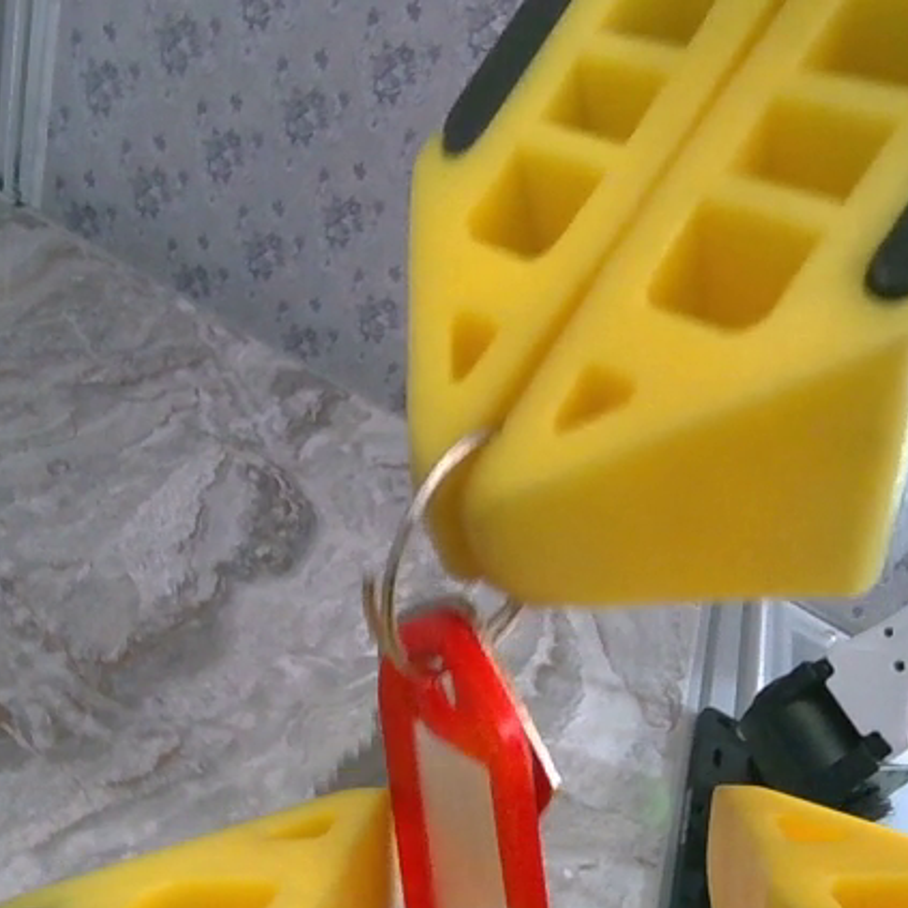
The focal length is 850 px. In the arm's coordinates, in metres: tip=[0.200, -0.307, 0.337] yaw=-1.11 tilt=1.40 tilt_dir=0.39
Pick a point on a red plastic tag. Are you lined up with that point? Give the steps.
Red plastic tag: at (469, 846)
Going straight down, the gripper lands at: (554, 833)
Error right in the picture ~ -0.012 m
Error up in the picture ~ -0.009 m
Picture right, in the arm's axes = (cos(yaw), sin(yaw)) = (cos(-1.11), sin(-1.11)) = (0.445, -0.896)
Picture up, in the arm's axes = (-sin(yaw), cos(yaw)) = (0.896, 0.445)
Move = error right * picture right + error up * picture up = -0.012 * (0.445, -0.896) + (-0.009) * (0.896, 0.445) = (-0.013, 0.007) m
Goal = tip + move = (0.200, -0.307) + (-0.013, 0.007) = (0.187, -0.300) m
Length of the move = sqrt((-0.013)**2 + 0.007**2) = 0.015 m
Lined up (within 0.02 m)? 0.015 < 0.02, so yes
